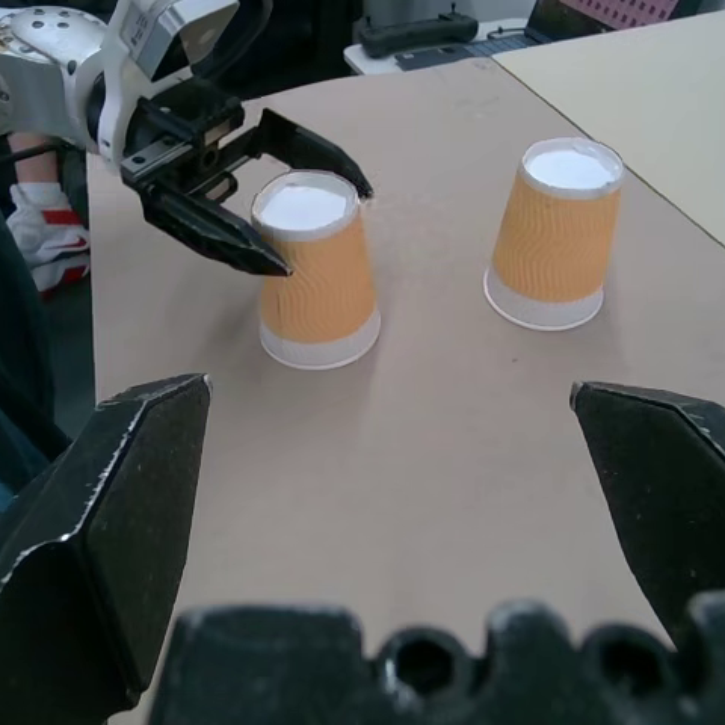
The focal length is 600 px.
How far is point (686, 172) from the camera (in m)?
0.450
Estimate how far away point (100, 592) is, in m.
0.061
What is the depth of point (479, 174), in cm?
46.3
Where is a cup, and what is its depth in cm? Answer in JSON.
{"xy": [550, 257], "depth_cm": 31.7}
